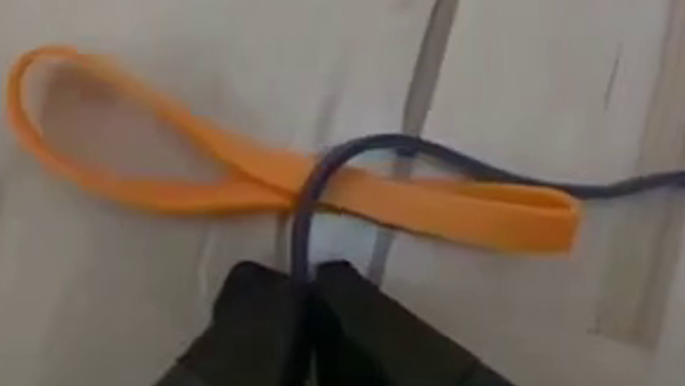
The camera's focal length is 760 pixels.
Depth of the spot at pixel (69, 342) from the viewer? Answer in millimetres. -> About 88 mm
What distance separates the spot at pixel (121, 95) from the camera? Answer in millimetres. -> About 88 mm
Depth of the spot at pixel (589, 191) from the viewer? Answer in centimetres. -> About 10.0 cm
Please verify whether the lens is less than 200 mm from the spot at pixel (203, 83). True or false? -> True
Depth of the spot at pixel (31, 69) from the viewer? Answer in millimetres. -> About 85 mm
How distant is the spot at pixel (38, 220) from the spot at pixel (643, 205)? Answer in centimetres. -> About 7.5 cm
